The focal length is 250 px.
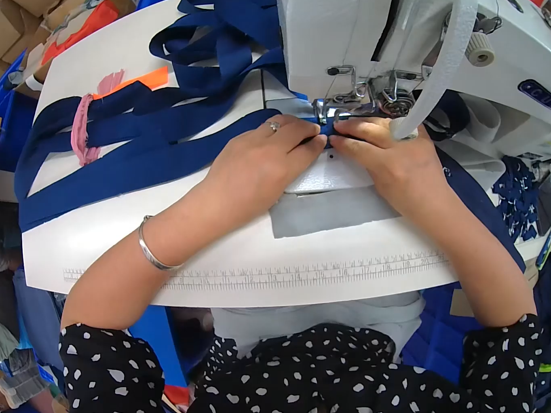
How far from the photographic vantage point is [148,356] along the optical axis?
21.7 centimetres

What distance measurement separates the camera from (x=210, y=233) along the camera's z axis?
0.741 feet

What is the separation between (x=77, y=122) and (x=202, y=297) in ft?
0.939

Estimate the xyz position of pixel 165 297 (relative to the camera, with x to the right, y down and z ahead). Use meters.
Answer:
(-0.132, 0.110, 0.265)

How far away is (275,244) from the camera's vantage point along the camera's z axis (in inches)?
10.32

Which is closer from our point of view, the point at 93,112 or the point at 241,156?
the point at 241,156

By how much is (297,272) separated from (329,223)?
0.063 m

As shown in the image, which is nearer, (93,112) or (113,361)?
(113,361)

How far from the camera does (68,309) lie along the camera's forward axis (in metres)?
0.194

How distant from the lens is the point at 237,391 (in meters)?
0.199

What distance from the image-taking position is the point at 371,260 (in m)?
0.254

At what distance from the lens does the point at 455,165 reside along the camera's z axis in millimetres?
246

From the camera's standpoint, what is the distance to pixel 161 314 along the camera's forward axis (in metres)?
0.508

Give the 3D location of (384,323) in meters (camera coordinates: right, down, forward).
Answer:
(0.192, 0.200, 0.366)

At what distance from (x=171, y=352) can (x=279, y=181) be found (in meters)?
0.538

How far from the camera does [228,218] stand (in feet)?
0.732

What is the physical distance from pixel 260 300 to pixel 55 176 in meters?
0.370

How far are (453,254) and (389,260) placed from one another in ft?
0.251

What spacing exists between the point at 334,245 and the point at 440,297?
1.959ft

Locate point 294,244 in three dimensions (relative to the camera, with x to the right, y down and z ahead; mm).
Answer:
(20, 40, 261)
